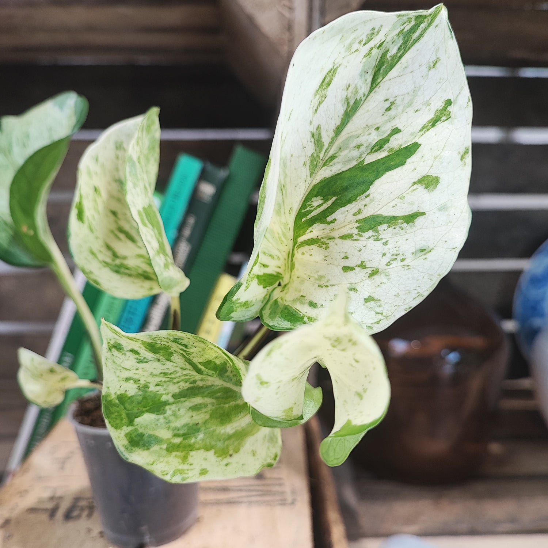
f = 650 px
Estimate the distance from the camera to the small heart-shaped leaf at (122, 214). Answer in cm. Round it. 28 cm
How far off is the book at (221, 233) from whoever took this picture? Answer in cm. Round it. 45 cm
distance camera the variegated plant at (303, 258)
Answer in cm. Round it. 24 cm
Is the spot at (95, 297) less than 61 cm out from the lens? Yep
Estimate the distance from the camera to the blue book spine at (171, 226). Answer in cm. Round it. 44 cm
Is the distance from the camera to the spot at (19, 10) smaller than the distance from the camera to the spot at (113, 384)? Nope
